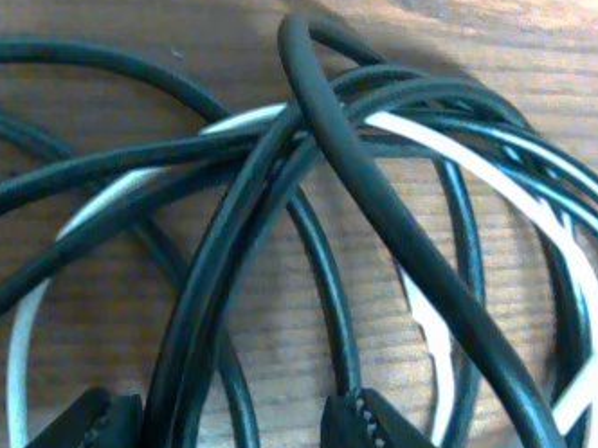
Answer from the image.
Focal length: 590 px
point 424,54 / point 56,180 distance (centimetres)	8.8
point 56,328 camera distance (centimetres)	10.4
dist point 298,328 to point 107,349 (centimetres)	4.0
